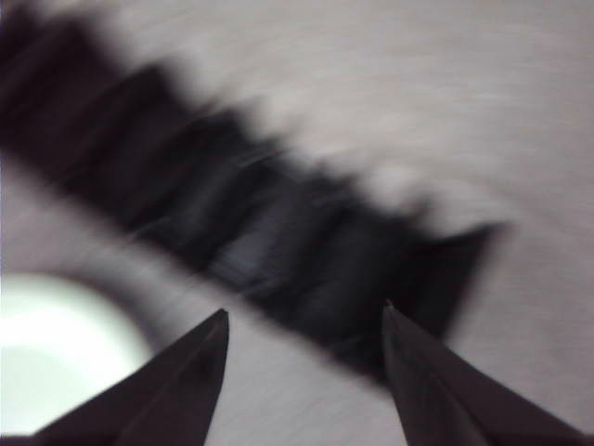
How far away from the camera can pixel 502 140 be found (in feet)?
1.170

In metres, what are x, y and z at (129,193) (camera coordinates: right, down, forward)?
(-0.129, -0.021, 0.311)

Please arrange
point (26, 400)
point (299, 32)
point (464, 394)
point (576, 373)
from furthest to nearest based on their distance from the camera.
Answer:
point (299, 32) → point (576, 373) → point (26, 400) → point (464, 394)

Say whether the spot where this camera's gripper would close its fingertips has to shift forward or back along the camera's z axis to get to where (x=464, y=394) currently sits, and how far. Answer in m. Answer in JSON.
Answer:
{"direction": "back", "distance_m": 0.048}

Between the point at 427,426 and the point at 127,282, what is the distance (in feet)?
0.882

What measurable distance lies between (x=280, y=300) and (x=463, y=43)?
0.936 ft

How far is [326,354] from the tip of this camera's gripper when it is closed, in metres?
0.191

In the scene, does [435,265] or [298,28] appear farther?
[298,28]

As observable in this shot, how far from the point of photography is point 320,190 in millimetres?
326

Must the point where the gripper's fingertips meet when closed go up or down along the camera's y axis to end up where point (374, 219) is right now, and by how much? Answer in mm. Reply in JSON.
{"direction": "up", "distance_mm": 31}

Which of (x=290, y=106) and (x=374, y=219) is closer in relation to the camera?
(x=374, y=219)

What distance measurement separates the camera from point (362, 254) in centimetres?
31.6

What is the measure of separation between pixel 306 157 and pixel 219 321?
0.802ft

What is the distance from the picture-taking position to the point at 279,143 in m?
0.342

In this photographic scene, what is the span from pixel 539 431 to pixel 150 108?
334 mm

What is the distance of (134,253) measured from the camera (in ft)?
1.027

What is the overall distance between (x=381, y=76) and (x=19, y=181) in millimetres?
306

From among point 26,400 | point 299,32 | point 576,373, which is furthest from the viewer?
point 299,32

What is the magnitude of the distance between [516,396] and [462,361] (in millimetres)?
14

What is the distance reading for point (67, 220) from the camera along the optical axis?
31.8cm

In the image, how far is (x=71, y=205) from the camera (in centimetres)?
32.1

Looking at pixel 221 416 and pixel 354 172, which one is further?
pixel 354 172

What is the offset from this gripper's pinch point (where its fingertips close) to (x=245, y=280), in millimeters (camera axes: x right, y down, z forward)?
(-43, 12, 177)

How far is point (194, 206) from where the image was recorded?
0.296 meters

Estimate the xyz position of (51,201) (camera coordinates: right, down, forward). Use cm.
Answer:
(-19.3, -1.6, 32.1)

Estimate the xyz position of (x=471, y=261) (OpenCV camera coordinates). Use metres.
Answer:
(0.105, 0.025, 0.264)

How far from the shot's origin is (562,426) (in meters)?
0.067
